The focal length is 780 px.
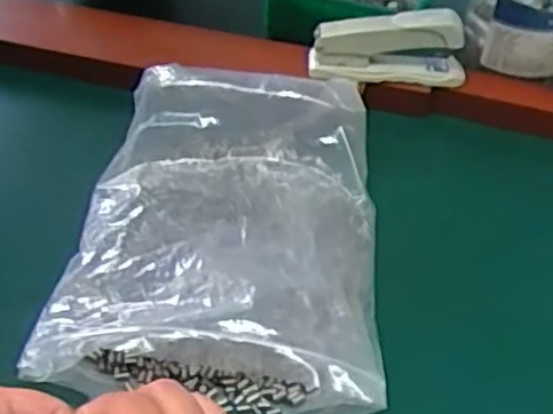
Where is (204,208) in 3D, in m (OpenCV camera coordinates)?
(-0.049, 0.001, 0.523)

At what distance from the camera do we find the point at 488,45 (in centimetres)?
64.4

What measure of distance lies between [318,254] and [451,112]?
0.23 metres

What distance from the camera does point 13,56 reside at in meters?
0.67

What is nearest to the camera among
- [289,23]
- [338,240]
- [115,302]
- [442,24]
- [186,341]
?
[186,341]

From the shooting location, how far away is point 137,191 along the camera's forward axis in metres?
0.52

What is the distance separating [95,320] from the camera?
428mm

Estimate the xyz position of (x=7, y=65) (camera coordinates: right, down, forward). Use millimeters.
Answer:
(-235, -124, 675)

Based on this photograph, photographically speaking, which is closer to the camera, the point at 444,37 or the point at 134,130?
the point at 134,130

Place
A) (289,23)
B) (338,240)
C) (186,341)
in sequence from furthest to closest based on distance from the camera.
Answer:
(289,23) → (338,240) → (186,341)

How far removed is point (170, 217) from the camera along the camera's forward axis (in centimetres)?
51.5

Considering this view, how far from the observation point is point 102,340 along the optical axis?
0.40 m

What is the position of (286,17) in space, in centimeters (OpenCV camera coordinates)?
(1.0, -18.0, 73.2)

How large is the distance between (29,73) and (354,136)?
0.30 meters

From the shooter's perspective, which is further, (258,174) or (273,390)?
(258,174)

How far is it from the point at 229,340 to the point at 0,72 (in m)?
0.40

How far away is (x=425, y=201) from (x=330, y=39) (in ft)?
0.51

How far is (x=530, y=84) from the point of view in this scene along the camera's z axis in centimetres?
64.9

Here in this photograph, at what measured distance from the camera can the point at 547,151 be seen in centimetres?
61.7

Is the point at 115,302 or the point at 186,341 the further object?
the point at 115,302

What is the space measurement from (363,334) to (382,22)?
0.28m

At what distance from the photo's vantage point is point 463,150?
620mm
